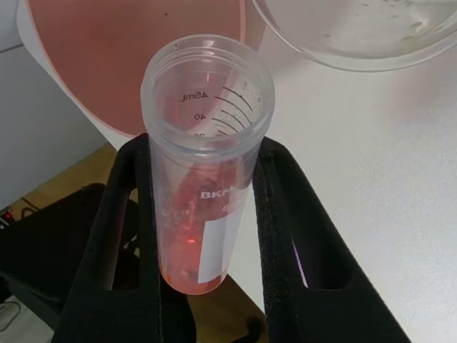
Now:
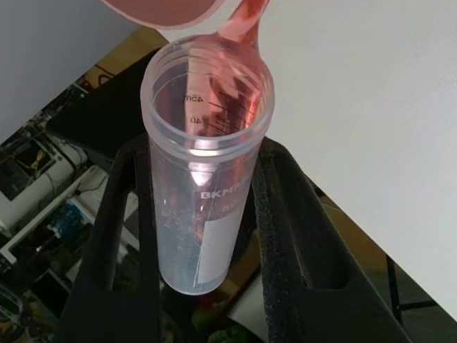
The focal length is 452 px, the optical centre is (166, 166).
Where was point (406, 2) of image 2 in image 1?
[356, 141]
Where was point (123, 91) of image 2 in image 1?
[56, 221]
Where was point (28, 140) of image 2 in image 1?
out of view
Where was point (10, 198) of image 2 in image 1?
out of view
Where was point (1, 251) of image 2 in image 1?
out of view
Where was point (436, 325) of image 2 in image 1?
out of view
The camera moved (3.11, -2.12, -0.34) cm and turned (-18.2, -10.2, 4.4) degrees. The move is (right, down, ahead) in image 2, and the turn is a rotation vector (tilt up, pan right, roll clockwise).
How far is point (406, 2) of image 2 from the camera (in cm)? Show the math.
In image 1: (356, 141)
Lens distortion: small
Without the rotation = (356, 141) rotated by (18.2, 10.2, -4.4) degrees = (472, -44)
Disparity in x = 472 - 406 = 66 px
Pixels from centre = 472 - 166 = 306 px
Depth = (focal length * move right - pixels from centre * move ahead) / disparity = (452 * 3.11 - 306 * (-0.34)) / 66 = (1405.72 - (-104.04)) / 66 = 1509.76 / 66 = 22.9 cm
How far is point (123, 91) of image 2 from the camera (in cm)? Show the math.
In image 1: (56, 221)
Lens distortion: small
Without the rotation = (56, 221) rotated by (18.2, 10.2, -4.4) degrees = (137, 81)
Disparity in x = 137 - 123 = 14 px
Pixels from centre = 137 - 166 = -29 px
Depth = (focal length * move right - pixels from centre * move ahead) / disparity = (452 * 3.11 - (-29) * (-0.34)) / 14 = (1405.72 - 9.86) / 14 = 1395.86 / 14 = 99.7 cm
